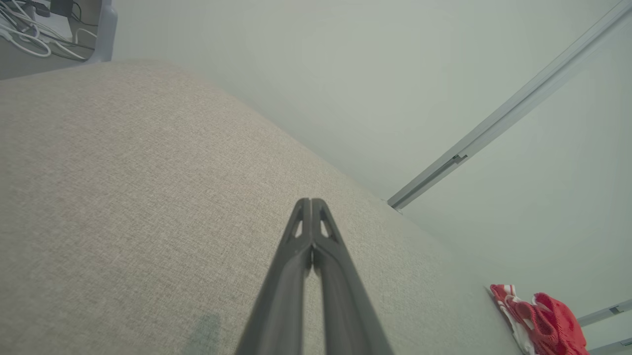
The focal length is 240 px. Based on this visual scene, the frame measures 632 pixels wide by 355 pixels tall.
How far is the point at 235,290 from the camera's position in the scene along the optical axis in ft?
0.605

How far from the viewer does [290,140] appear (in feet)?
1.406

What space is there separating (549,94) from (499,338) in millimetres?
591

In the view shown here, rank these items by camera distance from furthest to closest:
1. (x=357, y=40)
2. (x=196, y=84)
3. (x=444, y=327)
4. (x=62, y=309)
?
(x=357, y=40) > (x=196, y=84) > (x=444, y=327) > (x=62, y=309)

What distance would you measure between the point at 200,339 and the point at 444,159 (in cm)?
74.2

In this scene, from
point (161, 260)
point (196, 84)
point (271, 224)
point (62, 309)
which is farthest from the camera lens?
point (196, 84)

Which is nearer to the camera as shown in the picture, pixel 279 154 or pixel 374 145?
pixel 279 154

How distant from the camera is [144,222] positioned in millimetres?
179

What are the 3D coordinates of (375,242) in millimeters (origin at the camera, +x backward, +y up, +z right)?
(-339, -77, 84)

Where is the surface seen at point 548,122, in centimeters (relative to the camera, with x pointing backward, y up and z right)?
(-60.9, 17.4, 61.6)

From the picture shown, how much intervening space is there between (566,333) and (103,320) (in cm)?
61.3

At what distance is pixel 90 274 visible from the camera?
14.1 centimetres

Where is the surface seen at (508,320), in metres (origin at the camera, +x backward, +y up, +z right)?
(-0.441, -0.254, 0.368)

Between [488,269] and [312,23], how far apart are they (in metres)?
1.041

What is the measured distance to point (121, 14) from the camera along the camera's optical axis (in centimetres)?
61.6

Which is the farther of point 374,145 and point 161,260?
point 374,145

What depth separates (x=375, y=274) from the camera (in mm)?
290

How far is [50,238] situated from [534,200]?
3.401ft

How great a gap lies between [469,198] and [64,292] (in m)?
0.905

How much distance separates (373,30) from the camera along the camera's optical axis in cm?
55.9

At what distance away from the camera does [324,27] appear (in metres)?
0.569

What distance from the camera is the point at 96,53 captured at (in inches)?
26.59

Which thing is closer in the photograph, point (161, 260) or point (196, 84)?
point (161, 260)
